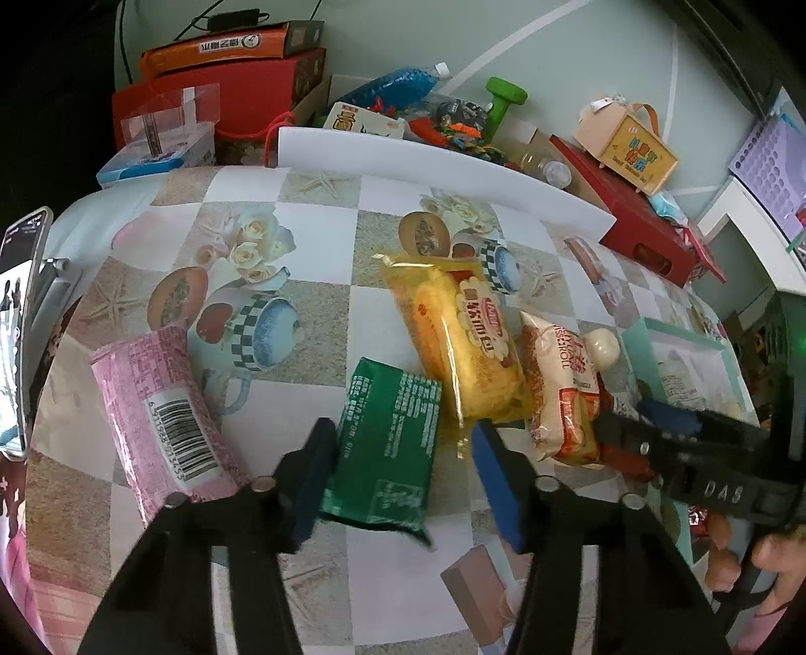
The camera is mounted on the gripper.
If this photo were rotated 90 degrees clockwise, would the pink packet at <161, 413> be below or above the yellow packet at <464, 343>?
Above
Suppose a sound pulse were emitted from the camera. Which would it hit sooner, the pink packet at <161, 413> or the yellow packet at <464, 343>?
The pink packet
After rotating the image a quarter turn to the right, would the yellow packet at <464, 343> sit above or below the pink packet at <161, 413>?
Below
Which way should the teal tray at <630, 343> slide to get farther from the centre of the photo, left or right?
Right
